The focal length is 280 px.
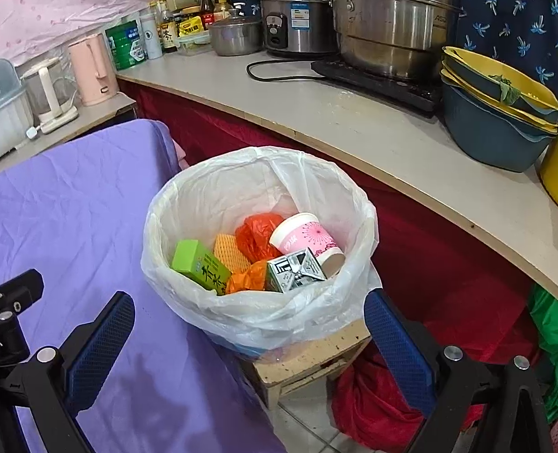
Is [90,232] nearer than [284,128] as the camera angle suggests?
Yes

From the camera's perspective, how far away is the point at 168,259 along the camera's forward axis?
11.40 inches

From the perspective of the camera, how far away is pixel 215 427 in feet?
0.624

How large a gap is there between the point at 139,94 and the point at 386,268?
98.7cm

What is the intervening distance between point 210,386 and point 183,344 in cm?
4.8

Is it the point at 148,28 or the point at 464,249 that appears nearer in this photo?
the point at 464,249

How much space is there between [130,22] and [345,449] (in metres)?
1.635

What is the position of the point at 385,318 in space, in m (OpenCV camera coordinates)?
(0.038, 0.032, 0.092)

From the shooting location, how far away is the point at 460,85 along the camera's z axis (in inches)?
12.34

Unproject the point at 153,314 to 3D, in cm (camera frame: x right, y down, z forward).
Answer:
(-12.2, 8.9, 25.2)

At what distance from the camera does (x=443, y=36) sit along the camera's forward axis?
0.376 meters

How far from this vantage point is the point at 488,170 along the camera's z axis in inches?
13.62

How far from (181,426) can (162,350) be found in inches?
2.94

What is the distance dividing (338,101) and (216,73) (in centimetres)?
35.4

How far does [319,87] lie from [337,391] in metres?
0.823

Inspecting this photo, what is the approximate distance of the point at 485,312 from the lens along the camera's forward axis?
0.388m

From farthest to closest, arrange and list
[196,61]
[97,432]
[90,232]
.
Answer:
[196,61] → [90,232] → [97,432]

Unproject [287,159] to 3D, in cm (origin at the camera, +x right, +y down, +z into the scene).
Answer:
(1.2, -9.3, 38.8)

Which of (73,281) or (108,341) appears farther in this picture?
(73,281)

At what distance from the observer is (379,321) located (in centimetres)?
9.7

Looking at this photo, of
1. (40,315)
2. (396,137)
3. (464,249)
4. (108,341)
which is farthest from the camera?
(396,137)

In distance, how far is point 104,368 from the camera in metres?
0.070

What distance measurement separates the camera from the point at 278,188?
422 mm
